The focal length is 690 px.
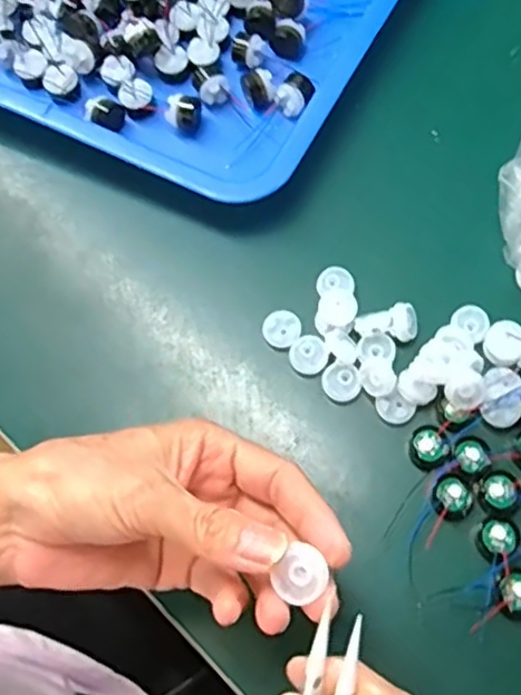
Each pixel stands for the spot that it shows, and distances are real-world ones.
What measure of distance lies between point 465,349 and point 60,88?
1.013 feet

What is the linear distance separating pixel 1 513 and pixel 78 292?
0.169 metres

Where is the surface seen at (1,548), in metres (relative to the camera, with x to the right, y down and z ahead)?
(-0.099, 0.076, 0.286)

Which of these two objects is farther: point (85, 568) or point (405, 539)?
point (405, 539)

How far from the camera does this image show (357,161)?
44.0 centimetres

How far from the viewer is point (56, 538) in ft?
0.900

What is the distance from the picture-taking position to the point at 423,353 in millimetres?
369

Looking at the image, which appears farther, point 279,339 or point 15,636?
point 15,636

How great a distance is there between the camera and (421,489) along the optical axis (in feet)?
1.161

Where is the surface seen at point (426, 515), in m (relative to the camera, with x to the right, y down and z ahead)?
(0.084, 0.083, 0.349)

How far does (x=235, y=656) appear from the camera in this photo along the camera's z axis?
0.338m

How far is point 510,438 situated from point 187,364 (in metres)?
0.179

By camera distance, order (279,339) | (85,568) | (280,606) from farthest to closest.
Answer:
(279,339) → (85,568) → (280,606)

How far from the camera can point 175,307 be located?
410 mm

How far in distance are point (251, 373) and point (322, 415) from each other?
4.7 centimetres

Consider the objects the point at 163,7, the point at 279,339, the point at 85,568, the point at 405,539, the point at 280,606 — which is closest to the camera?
the point at 280,606

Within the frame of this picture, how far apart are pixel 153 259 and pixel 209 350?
2.75 inches

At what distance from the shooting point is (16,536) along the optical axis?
0.929 feet

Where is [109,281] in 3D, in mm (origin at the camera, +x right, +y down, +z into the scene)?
(-88, -41, 420)

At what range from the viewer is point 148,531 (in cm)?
26.6

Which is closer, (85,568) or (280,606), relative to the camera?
(280,606)

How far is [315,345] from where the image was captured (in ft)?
1.253
